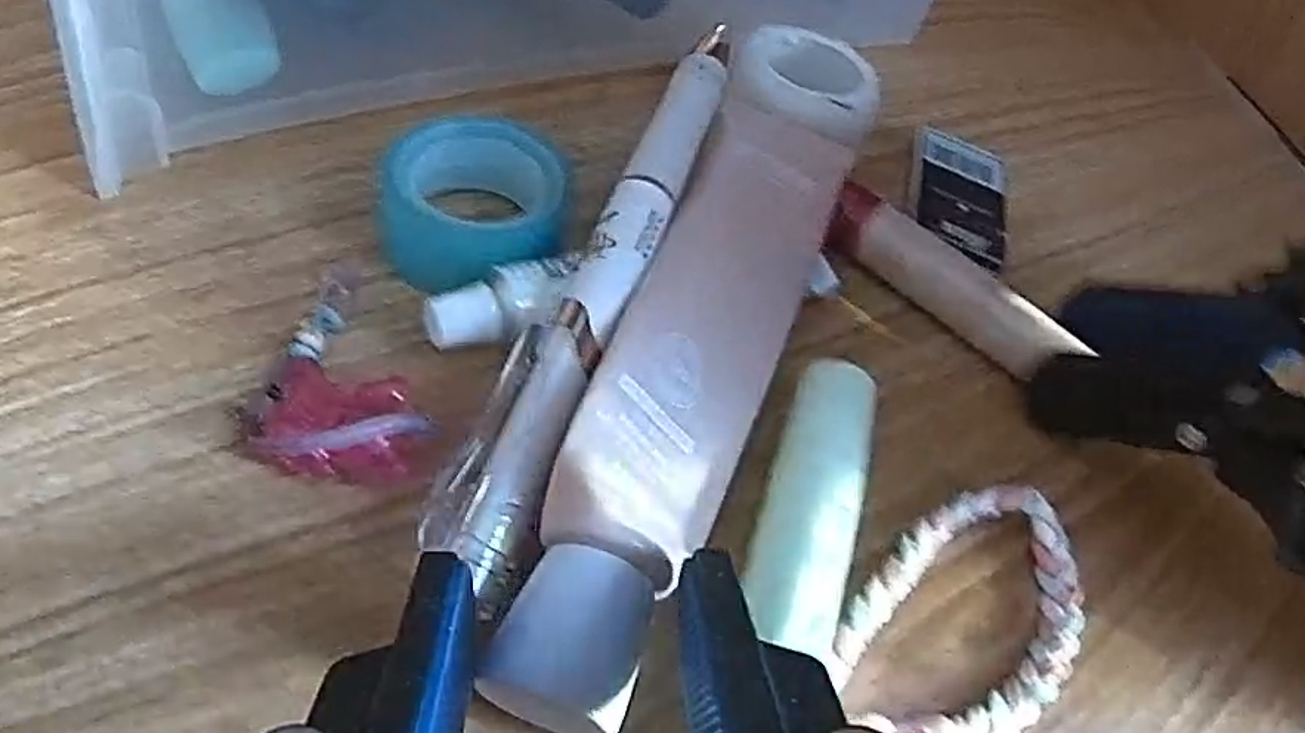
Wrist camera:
Prompt: Suppose something hits the pale green tube on the side opposite the blue tape roll. Does the pale green tube move right or left in the image?
Response: left

Prompt: To swap the places of the blue tape roll and the pale green tube, which way in the image must the pale green tube move, right or left?
Response: left

Prompt: Viewed upside down, would the blue tape roll look higher in the photo than the pale green tube?
Response: no

